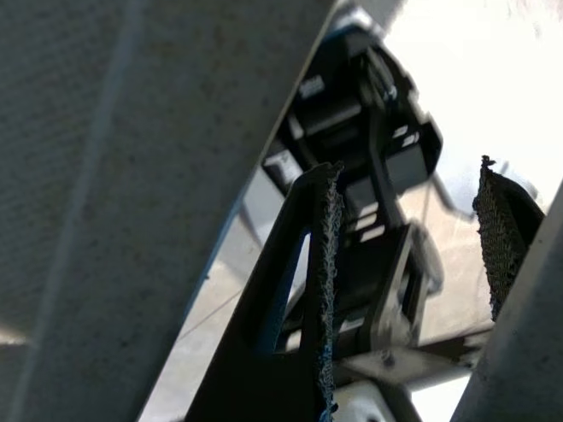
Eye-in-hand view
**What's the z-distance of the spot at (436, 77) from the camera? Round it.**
29 cm

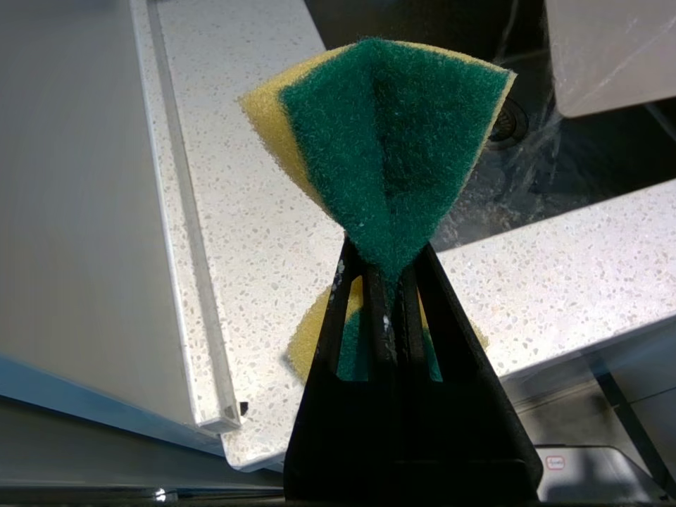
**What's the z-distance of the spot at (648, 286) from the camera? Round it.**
32 cm

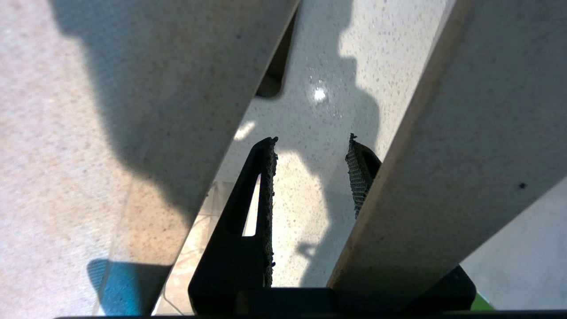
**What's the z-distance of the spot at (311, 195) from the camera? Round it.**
36 cm

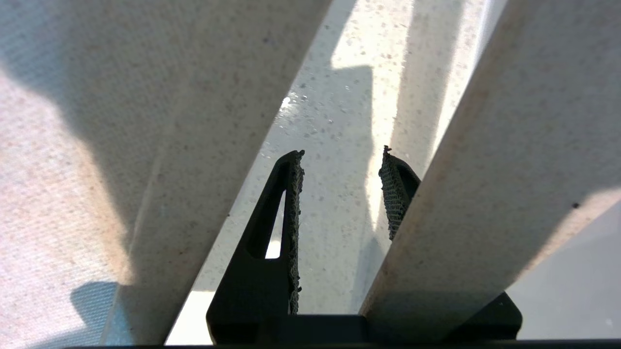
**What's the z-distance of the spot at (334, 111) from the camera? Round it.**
21 cm

